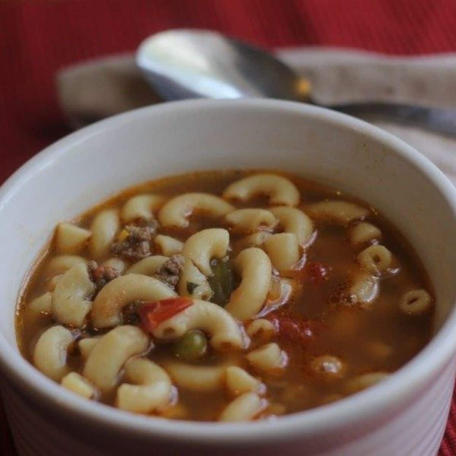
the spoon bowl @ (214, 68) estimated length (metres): 0.060
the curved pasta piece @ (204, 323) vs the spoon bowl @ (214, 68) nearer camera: curved pasta piece
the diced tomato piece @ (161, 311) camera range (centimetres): 36.0
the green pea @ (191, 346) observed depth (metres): 0.360
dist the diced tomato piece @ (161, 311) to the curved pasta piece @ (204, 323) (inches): 0.4
